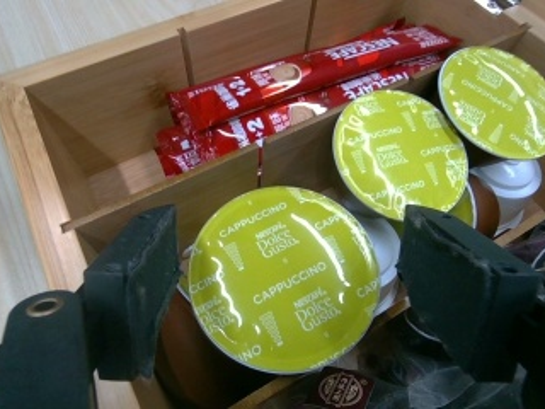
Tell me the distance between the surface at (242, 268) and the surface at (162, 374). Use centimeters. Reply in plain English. I get 5.1 centimetres.
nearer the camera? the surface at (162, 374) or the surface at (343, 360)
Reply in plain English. The surface at (162, 374) is closest.
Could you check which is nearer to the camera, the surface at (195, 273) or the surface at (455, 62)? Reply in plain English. Going with the surface at (195, 273).
